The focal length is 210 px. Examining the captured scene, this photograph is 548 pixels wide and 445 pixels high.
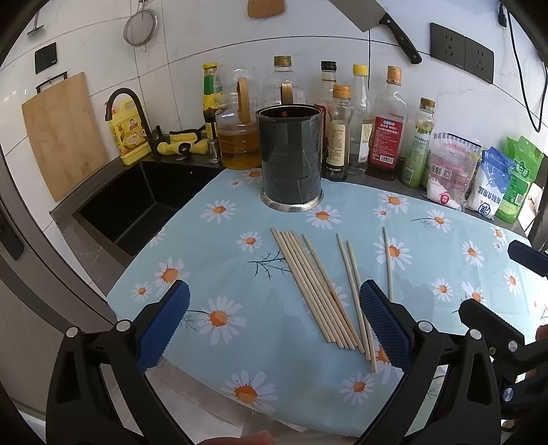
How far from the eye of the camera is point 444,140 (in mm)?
300

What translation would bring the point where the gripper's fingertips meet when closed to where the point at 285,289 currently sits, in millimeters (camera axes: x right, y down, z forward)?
(15, 50, 126)

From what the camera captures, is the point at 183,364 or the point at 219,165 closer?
the point at 183,364

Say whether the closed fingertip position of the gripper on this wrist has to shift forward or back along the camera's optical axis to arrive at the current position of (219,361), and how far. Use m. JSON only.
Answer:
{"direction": "forward", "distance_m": 0.059}

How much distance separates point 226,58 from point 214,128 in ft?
0.68

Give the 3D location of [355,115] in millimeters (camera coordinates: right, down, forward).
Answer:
(160, -209, 353)

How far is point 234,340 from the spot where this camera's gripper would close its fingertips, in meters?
0.13

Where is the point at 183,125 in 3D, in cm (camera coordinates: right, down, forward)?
(-31.8, -34.2, 64.1)

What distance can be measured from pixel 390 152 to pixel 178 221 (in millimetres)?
452

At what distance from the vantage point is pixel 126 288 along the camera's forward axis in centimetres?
25.8

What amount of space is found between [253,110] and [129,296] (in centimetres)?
42.5

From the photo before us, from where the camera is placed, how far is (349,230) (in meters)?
0.33

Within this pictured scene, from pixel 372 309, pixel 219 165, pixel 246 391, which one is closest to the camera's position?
pixel 372 309

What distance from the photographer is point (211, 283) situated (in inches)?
10.53

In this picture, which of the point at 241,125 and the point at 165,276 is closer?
the point at 165,276

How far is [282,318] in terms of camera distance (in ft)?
0.75

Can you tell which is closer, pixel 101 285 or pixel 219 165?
pixel 101 285

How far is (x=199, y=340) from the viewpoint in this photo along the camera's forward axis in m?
0.21

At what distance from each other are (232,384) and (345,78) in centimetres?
56.6

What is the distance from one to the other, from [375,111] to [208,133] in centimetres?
42.7

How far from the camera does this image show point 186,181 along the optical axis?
593mm

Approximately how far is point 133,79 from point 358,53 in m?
0.78

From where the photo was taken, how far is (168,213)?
0.70m

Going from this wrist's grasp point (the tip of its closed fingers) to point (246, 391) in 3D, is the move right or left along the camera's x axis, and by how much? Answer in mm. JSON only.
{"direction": "left", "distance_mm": 27}

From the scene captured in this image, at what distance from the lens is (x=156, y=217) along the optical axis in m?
0.69

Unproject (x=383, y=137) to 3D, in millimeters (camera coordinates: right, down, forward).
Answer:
(228, -178, 372)

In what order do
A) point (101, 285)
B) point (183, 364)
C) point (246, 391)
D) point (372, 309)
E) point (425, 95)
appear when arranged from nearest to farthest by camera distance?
point (372, 309)
point (246, 391)
point (183, 364)
point (101, 285)
point (425, 95)
